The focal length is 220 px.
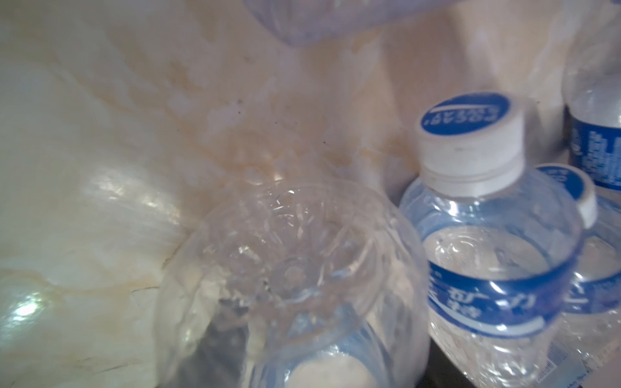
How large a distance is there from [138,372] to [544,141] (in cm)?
27.3

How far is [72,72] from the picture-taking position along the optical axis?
0.200ft

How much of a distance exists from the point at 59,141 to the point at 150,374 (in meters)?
0.12

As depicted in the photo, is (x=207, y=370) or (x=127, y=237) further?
(x=127, y=237)

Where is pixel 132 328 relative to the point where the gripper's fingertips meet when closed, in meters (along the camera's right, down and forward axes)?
(-0.082, 0.011, 0.005)

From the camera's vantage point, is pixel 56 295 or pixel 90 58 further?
pixel 56 295

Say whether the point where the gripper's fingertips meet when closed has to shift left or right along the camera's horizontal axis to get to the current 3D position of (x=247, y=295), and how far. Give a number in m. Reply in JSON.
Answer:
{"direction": "left", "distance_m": 0.025}

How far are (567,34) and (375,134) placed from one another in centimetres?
12.1

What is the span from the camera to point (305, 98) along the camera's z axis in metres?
0.09

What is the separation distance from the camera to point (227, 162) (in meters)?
0.08

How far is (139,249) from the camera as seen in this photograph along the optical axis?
0.283ft

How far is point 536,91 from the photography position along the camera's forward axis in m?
0.13

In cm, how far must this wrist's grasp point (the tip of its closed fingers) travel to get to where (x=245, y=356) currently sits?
3.1

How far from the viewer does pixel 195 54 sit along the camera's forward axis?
68 millimetres

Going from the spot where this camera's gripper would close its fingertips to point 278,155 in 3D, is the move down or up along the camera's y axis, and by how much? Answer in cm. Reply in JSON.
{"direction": "up", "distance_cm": 6.2}

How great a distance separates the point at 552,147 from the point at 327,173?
0.17 m

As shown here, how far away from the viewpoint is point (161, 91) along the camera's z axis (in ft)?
0.23

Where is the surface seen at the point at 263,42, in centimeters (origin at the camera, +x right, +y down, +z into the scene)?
(-1.7, -4.5, 7.3)

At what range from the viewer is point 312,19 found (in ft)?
0.25

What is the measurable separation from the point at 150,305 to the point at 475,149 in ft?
0.46

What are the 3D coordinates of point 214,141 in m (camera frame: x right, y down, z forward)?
(-0.036, -0.015, 0.080)

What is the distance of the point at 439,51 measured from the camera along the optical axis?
0.314 ft

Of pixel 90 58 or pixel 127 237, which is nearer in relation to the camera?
pixel 90 58

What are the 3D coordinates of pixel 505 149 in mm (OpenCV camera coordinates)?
(57, -10, 65)
